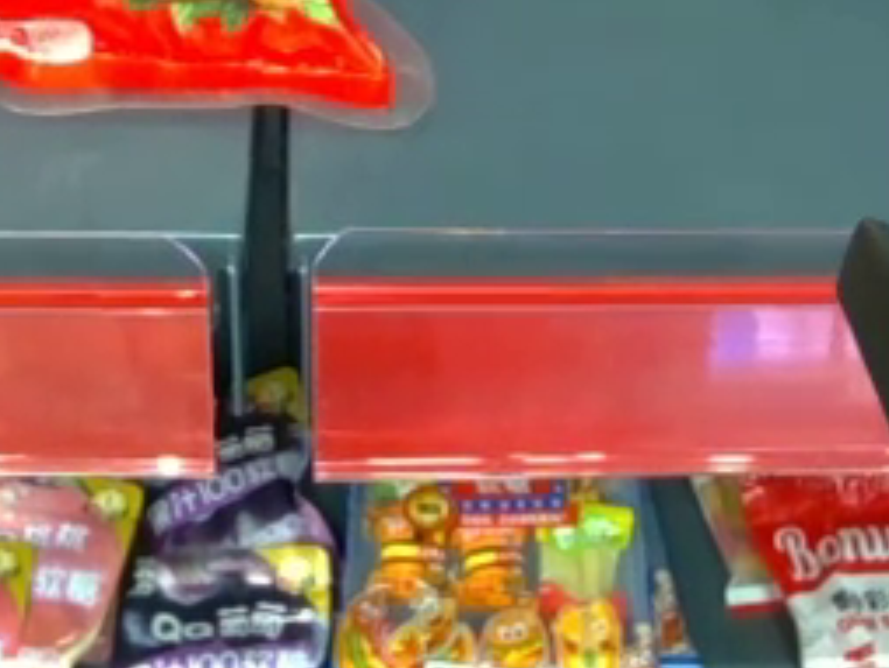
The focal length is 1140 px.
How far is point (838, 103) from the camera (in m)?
0.251
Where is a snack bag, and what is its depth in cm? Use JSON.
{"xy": [502, 627], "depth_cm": 56.4}
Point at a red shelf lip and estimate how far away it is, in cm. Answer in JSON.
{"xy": [491, 375], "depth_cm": 21.9}
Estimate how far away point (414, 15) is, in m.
0.273
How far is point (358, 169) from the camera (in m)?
0.235
